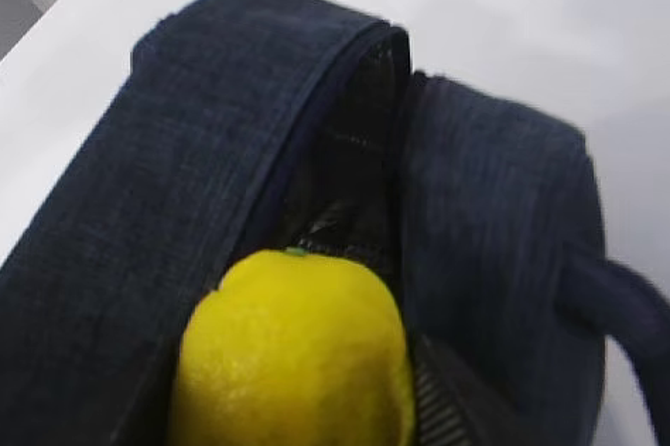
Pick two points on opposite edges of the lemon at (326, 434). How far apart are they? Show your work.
Actual size ≈ 3.7 cm
Endpoints: (170, 424), (412, 440)
Size in the image = √((412 − 170)² + (440 − 424)²) = 243 px
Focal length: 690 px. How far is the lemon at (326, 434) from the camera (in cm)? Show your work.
Depth = focal length × actual size ÷ size in the image = 690 × 3.7 ÷ 243 = 10.5 cm
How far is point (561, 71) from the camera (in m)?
0.38
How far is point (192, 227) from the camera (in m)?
0.15
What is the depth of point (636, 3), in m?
0.38
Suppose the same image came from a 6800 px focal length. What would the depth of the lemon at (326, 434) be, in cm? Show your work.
Depth = focal length × actual size ÷ size in the image = 6800 × 3.7 ÷ 243 = 103.5 cm
